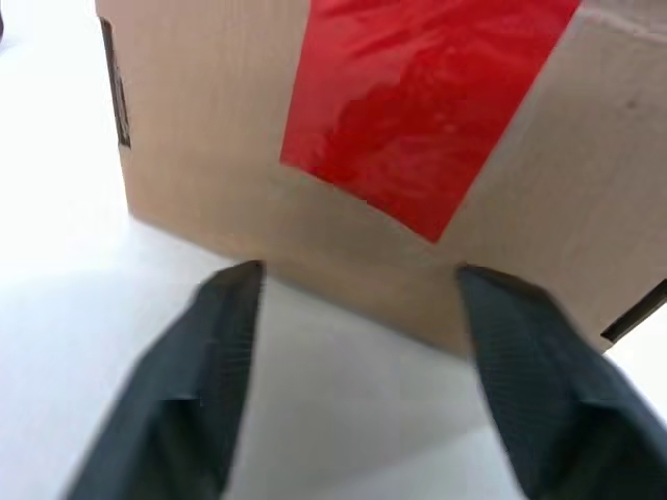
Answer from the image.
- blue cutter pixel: not in the image
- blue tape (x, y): no blue tape in view
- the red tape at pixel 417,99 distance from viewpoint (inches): 2.9
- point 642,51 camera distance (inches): 2.4
